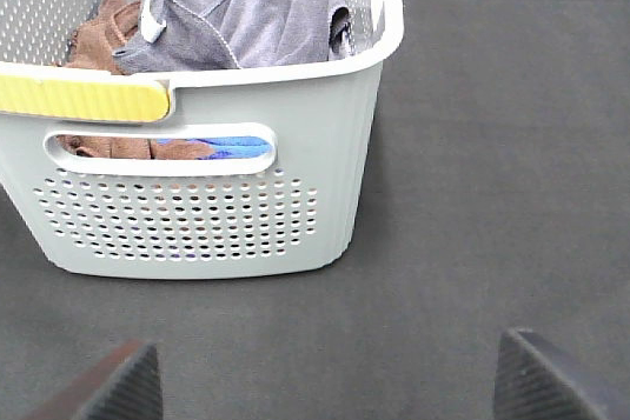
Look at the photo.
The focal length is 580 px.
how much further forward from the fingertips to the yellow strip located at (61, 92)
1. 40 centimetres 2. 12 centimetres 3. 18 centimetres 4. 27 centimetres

3

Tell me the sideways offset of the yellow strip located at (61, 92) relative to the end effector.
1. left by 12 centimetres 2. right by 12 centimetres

1

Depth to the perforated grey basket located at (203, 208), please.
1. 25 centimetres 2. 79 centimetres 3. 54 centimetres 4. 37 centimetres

4

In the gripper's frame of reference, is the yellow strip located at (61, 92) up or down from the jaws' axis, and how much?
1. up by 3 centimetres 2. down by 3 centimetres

1

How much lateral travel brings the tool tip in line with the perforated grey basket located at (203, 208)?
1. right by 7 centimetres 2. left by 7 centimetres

2

